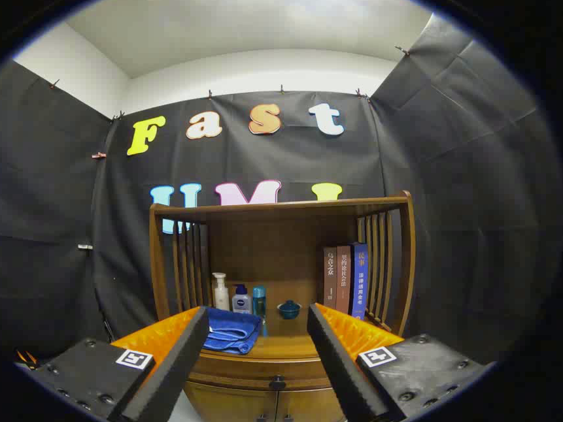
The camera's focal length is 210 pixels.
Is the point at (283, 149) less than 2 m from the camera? yes
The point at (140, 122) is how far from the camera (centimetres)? 118.3 cm
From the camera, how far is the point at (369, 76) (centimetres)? 142.2 cm
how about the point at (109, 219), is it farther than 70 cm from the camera yes
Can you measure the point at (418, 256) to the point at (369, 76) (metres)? 1.711 m
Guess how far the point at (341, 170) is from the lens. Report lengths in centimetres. 114.2 cm
